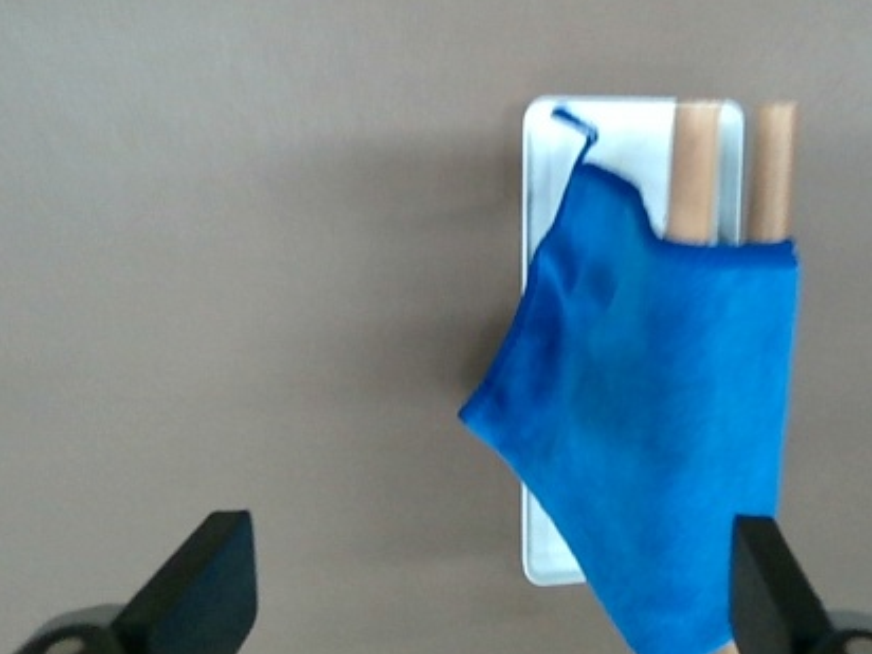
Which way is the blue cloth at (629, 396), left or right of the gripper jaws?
Right
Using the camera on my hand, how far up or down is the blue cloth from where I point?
Up: 2 millimetres
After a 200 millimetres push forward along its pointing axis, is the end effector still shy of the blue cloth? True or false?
False
